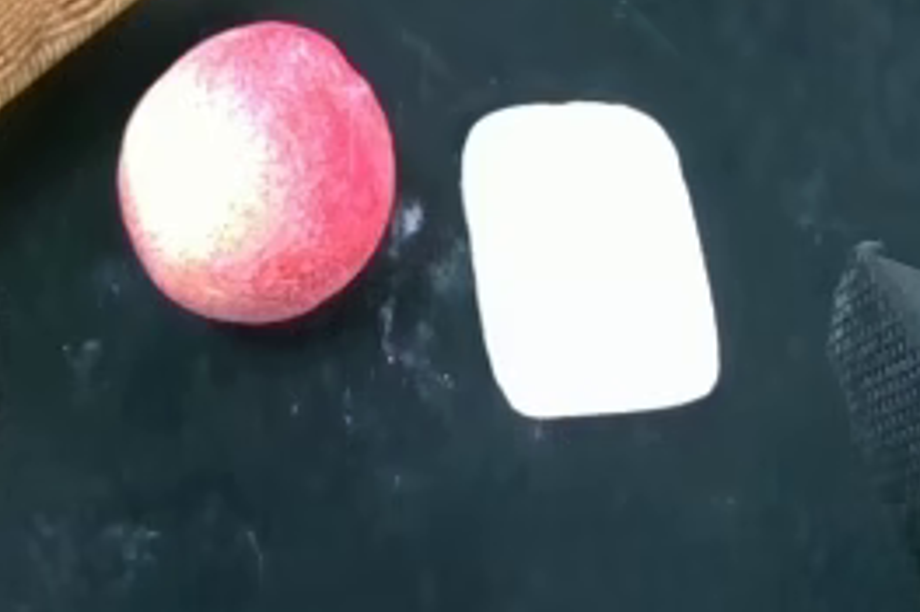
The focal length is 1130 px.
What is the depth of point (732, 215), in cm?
33.3
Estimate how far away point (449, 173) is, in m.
0.33
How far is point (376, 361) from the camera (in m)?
0.31
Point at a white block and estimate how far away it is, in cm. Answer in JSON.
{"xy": [599, 319], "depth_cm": 30.8}
